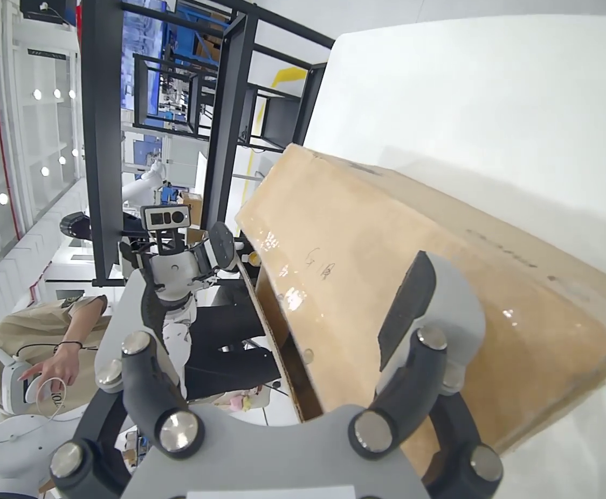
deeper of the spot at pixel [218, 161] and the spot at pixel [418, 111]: The spot at pixel [218, 161]
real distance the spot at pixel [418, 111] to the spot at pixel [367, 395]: 34.7cm
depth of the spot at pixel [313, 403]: 27.9cm
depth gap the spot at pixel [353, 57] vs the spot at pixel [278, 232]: 19.7cm
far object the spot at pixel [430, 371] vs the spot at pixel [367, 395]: The spot at pixel [367, 395]
